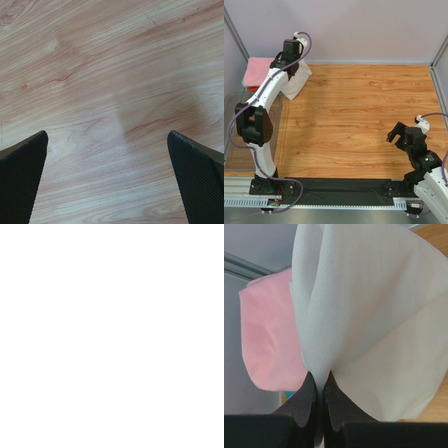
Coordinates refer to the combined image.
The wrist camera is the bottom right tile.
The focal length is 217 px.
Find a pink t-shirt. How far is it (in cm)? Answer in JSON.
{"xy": [269, 339], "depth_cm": 37.1}
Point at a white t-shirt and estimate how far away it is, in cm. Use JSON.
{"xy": [386, 323], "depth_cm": 16.1}
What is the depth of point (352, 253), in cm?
12.7
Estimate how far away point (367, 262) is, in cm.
13.4
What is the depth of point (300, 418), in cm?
7.0
